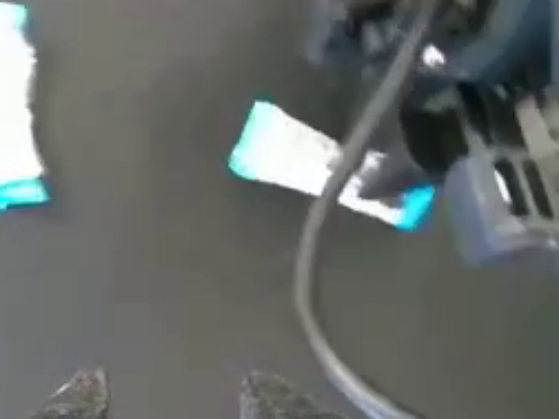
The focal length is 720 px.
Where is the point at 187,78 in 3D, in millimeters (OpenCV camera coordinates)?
(-45, -62, 345)

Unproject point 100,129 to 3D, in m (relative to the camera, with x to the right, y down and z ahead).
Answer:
(-0.083, -0.038, 0.331)

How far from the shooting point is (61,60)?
32.8 centimetres

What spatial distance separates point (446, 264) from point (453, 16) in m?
0.17

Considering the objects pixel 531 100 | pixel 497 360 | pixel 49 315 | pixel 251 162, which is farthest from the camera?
pixel 497 360

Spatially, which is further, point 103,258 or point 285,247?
point 285,247

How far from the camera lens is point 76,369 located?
1.045 feet

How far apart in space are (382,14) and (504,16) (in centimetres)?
4.0

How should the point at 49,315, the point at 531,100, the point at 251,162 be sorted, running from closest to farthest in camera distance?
the point at 531,100 < the point at 49,315 < the point at 251,162

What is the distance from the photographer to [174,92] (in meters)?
0.34

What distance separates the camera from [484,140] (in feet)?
0.86

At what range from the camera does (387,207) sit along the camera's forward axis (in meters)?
0.37

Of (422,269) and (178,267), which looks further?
(422,269)

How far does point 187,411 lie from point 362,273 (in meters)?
0.11

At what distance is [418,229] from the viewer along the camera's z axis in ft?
1.23

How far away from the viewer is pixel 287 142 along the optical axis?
13.86 inches

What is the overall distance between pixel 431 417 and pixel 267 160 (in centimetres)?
15.2

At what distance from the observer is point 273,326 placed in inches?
13.77

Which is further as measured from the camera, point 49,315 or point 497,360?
point 497,360

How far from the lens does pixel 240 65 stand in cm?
35.4

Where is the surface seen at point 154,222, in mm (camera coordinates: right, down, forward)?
(-59, 6, 335)

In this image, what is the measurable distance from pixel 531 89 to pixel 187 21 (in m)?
0.15
